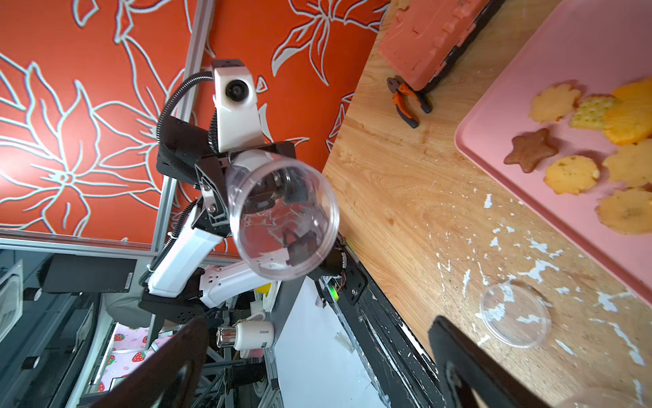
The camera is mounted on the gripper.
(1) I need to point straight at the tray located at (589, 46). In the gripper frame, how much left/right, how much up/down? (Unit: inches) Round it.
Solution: 12 right, 5 up
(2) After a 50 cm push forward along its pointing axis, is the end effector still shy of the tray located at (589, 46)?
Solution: no
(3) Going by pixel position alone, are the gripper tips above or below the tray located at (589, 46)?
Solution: below
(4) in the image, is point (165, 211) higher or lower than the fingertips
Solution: higher
